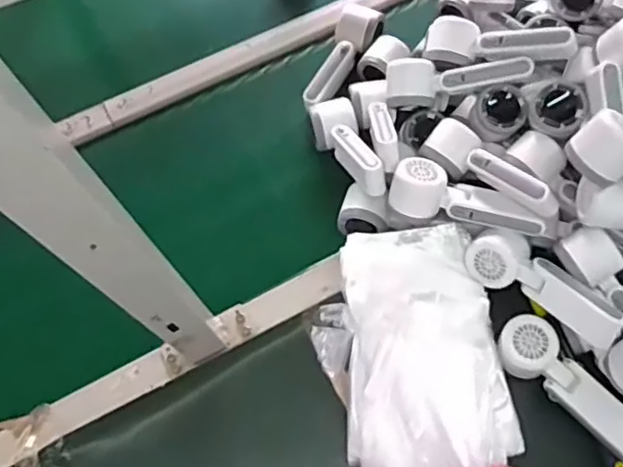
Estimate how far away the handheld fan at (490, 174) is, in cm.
66.9
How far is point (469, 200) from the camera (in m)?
0.652
